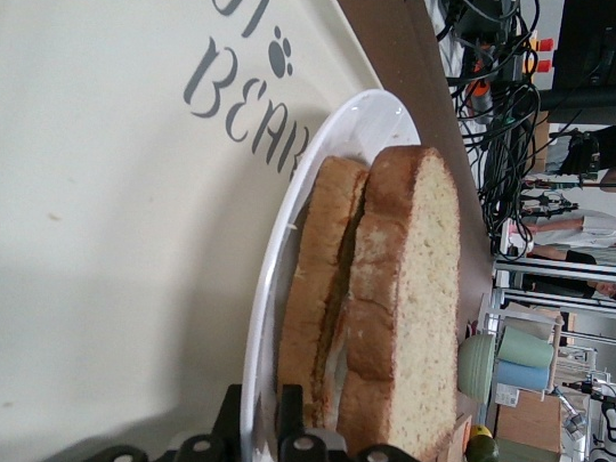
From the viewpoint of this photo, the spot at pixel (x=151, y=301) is 12.7 centimeters away.
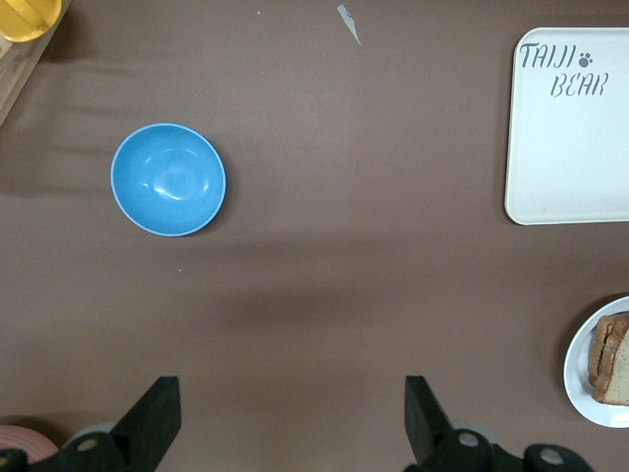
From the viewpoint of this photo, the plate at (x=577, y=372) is 59.3 centimeters away.
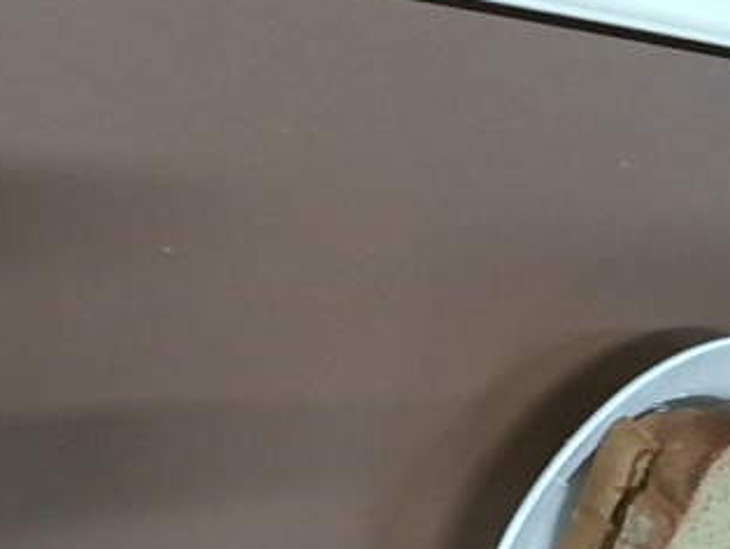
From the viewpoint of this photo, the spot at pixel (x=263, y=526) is 31.1 centimeters away.
